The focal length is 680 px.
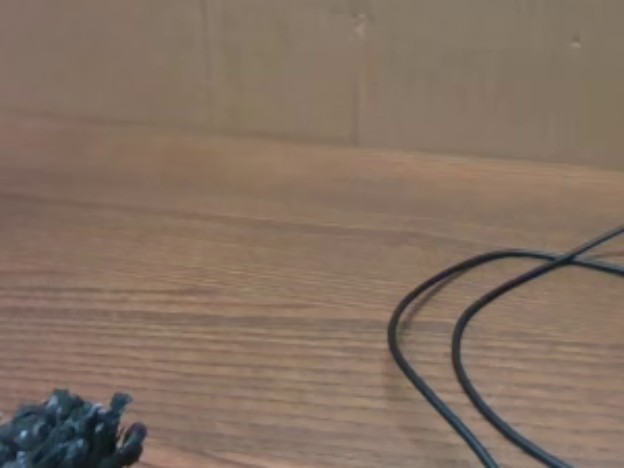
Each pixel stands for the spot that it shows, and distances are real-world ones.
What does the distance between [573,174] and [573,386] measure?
270 mm

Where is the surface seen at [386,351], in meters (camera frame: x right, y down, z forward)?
(0.044, 0.066, 0.385)

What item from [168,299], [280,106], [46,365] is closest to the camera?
[46,365]

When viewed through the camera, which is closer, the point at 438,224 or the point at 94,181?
the point at 438,224

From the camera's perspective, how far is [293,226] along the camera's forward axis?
1.678 feet

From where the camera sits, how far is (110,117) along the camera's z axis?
71.4 centimetres

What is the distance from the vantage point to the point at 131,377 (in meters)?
0.385

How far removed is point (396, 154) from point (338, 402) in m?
0.312

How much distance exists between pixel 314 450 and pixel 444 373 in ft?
0.268

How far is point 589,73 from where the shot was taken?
53.9cm

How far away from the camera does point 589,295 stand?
0.412 m

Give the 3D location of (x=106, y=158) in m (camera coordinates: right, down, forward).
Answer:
(-0.177, -0.069, 0.638)

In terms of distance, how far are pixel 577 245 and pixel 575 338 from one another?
108 mm

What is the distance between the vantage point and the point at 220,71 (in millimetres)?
652

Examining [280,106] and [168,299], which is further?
[280,106]

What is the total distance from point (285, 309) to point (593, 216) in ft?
0.827

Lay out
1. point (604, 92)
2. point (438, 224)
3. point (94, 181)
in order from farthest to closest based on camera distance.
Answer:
point (94, 181)
point (604, 92)
point (438, 224)

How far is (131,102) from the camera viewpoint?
698mm

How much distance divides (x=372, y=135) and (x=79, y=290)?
0.293 metres

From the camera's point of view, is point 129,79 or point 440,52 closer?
point 440,52

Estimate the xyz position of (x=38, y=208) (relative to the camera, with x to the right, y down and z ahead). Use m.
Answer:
(-0.204, -0.021, 0.561)

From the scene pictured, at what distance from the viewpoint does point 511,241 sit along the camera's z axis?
18.65 inches

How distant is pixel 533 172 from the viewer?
57.1 cm
